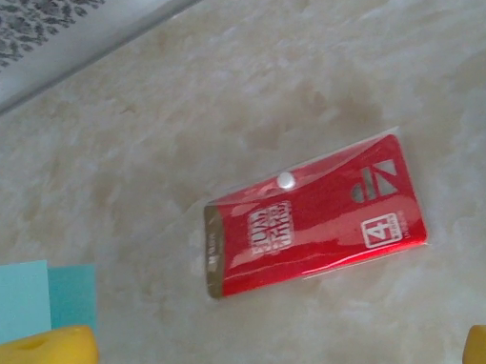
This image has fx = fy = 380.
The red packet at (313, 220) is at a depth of 0.257 m.
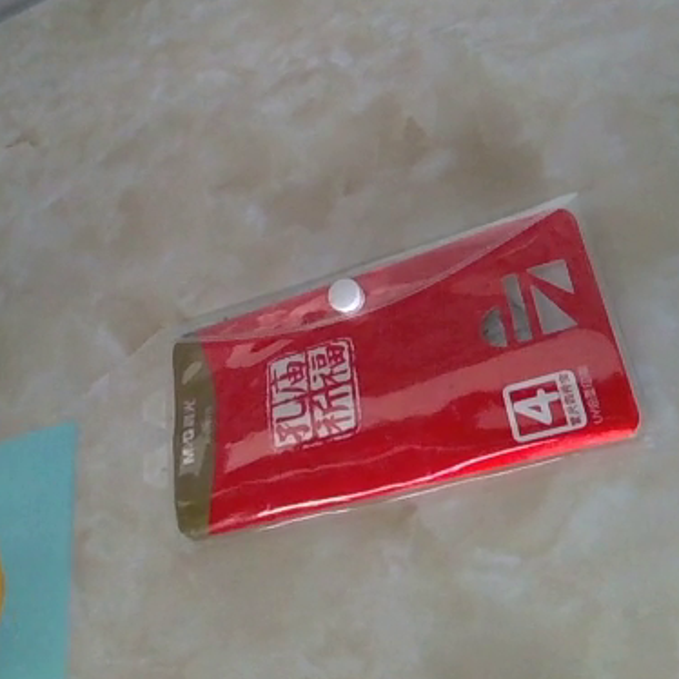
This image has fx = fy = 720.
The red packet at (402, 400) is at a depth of 0.235 m.
